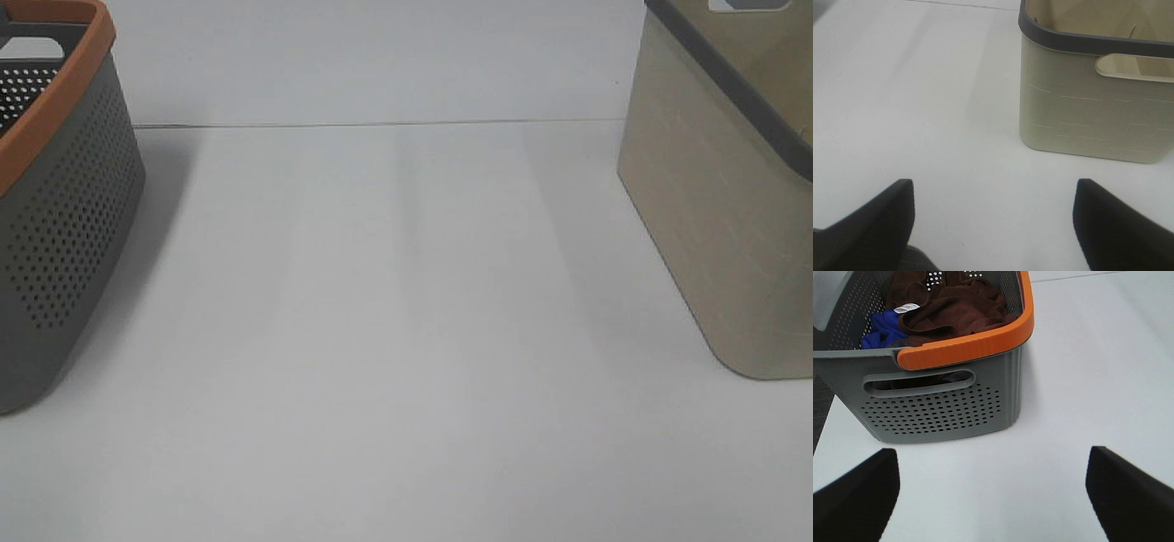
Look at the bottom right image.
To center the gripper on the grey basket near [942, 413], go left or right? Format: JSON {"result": "left"}
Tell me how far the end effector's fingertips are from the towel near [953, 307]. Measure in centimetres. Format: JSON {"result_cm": 39.6}
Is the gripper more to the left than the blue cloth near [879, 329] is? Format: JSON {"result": false}
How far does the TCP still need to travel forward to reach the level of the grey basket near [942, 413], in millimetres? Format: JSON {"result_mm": 225}
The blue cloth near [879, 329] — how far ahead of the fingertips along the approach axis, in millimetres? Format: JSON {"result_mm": 384}
